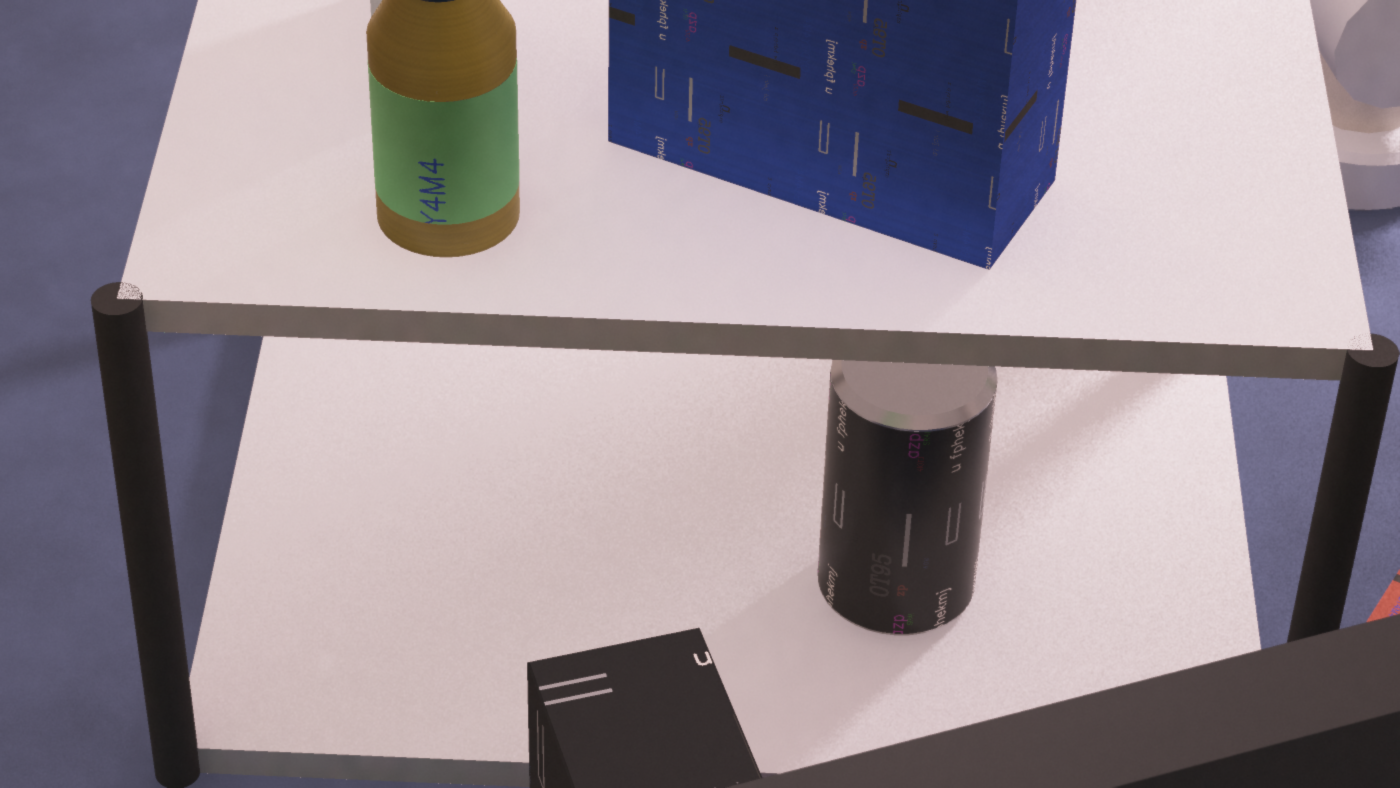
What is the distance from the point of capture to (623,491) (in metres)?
1.39

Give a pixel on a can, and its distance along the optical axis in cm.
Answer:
(904, 492), 127.0 cm

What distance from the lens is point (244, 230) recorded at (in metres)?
1.15

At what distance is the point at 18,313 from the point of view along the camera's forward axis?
1493 millimetres

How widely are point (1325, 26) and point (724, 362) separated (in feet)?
1.08

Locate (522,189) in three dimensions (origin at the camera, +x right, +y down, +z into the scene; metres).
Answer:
(-0.065, -0.075, 1.172)

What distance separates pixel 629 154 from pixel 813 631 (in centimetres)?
24.5

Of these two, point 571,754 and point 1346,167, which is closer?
point 571,754

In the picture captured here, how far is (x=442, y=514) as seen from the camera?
1377 millimetres

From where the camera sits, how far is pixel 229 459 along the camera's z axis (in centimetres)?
142.2

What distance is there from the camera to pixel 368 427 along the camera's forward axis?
1418 millimetres

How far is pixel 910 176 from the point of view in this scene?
1.13m

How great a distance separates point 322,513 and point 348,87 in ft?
0.76

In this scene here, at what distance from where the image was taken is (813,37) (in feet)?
3.66

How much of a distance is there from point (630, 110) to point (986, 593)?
29.2cm

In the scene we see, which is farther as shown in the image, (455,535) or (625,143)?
(455,535)

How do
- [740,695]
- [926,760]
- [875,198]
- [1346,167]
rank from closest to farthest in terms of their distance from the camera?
1. [926,760]
2. [875,198]
3. [740,695]
4. [1346,167]

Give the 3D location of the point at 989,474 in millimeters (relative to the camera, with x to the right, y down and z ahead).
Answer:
(126, 35, 1404)
